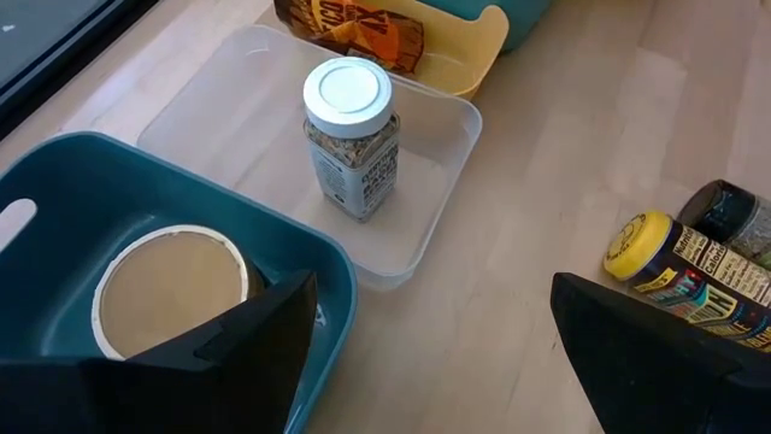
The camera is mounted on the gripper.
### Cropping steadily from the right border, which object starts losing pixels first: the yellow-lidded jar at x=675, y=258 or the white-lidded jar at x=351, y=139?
the yellow-lidded jar

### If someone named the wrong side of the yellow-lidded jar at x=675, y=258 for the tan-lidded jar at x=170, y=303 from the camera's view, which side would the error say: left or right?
right

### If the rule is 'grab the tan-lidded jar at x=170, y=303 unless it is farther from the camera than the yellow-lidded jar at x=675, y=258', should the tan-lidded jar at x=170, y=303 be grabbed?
yes

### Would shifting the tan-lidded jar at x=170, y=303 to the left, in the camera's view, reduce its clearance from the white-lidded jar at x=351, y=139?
no

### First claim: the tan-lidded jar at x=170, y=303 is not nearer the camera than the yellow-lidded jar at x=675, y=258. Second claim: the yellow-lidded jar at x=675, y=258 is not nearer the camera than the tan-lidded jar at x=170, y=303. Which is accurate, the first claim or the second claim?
the second claim

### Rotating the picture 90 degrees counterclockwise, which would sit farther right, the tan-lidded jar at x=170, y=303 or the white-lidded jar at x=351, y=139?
the tan-lidded jar

